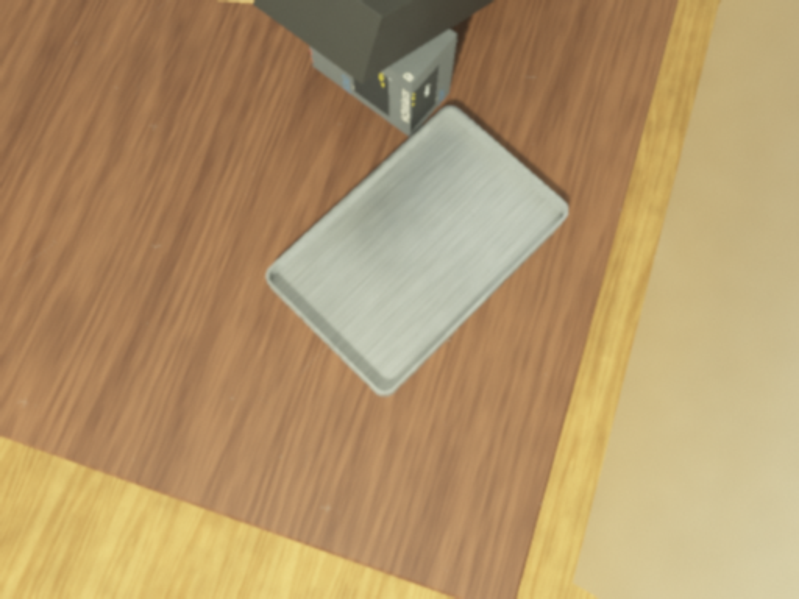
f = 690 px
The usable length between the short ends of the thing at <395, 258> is 14.8 cm.
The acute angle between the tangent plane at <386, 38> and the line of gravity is 0 deg.
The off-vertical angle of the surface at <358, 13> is 28 deg.
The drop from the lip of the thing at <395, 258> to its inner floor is 1.1 cm.
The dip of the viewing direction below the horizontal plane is 75 deg.
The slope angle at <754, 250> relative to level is 90 deg.
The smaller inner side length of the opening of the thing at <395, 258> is 9.4 cm.
